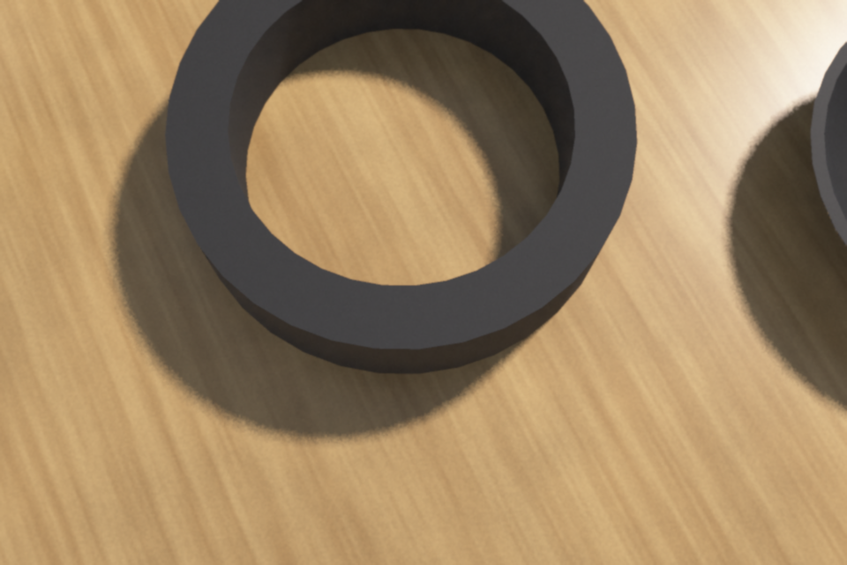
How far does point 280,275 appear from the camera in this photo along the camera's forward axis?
0.653 feet

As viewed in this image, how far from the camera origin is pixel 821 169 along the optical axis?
0.210m

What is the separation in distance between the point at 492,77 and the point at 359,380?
0.274 feet

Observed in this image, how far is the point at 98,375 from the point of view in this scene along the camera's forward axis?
0.217 metres

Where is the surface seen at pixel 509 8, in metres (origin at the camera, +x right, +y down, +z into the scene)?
(0.020, -0.063, 0.220)

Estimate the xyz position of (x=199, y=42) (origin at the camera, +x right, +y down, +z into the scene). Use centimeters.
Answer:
(-5.0, -5.4, 21.5)

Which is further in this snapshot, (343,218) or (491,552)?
(343,218)

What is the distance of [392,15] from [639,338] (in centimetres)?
9.9

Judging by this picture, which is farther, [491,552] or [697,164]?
[697,164]

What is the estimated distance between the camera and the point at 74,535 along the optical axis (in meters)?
0.206

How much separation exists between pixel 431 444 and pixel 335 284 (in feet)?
0.142

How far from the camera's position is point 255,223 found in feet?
0.664

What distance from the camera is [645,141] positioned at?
236mm

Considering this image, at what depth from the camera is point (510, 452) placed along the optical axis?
21.3cm

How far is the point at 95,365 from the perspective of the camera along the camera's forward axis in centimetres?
21.8

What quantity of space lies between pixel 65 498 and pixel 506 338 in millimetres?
102

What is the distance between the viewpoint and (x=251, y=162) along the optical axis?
23.3cm

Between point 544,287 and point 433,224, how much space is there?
40 mm

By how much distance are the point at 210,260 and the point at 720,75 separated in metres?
0.135

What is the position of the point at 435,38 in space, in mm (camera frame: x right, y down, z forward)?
(3, -62, 244)
